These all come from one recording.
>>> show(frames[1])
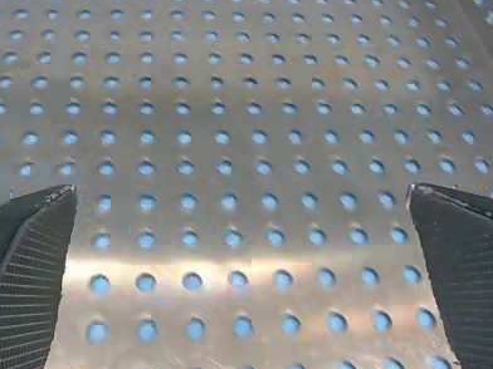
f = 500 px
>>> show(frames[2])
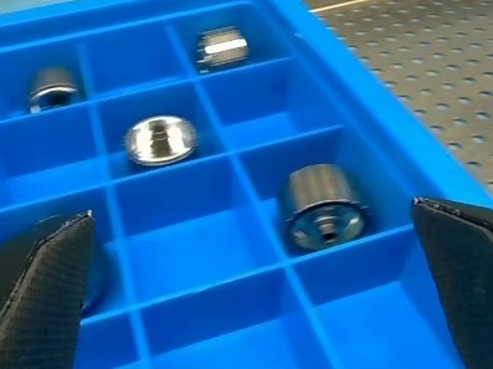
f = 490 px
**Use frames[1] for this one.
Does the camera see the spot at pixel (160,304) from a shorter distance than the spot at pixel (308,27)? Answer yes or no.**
Yes

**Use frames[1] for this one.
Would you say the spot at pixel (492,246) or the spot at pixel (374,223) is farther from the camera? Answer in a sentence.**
That would be the spot at pixel (374,223).

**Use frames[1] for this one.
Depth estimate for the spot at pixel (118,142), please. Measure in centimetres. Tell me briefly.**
Estimated at 20.9 centimeters.

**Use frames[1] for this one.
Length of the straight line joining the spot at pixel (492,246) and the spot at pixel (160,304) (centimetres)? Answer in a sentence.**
It comes to 11.9 centimeters.

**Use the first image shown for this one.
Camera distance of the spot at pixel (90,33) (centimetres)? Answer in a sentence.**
It's about 24.2 centimeters away.

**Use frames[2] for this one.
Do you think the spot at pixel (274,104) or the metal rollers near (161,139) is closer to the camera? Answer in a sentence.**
The nearer one is the metal rollers near (161,139).

